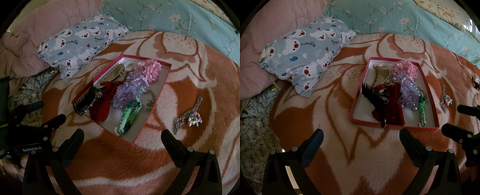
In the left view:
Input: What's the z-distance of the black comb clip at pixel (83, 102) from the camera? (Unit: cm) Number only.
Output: 21.9
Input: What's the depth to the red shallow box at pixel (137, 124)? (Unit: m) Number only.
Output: 0.198
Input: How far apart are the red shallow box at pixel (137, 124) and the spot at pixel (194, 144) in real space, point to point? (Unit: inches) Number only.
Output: 5.8
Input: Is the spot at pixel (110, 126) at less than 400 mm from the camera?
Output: yes
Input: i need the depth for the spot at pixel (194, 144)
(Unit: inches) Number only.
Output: 5.8
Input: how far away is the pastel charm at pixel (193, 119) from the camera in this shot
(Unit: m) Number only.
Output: 0.180
